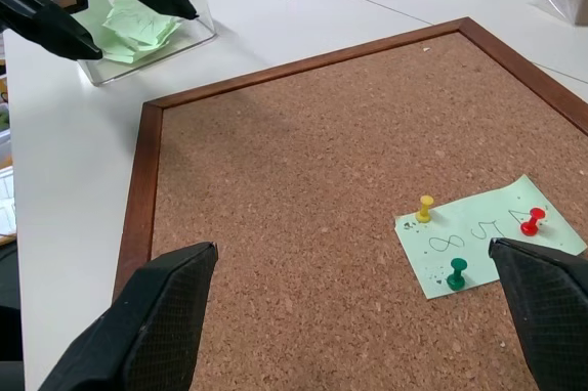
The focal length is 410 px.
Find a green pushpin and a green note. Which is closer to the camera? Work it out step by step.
Green pushpin: pixel (455, 280), depth: about 17.4 cm
Green note: pixel (461, 227), depth: about 19.8 cm
Comparison: 17.4 < 19.8
Closer: green pushpin
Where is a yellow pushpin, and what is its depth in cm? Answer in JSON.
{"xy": [423, 216], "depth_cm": 20.4}
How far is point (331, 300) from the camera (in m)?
0.182
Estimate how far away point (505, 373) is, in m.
0.150
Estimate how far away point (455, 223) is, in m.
0.201
